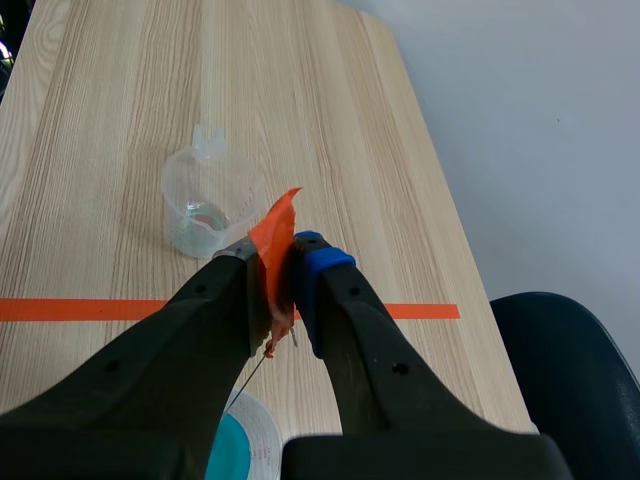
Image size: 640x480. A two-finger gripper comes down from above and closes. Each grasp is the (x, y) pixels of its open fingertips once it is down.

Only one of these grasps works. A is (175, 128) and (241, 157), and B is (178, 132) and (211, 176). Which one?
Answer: A

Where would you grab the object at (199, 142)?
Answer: [[181, 136], [235, 151]]

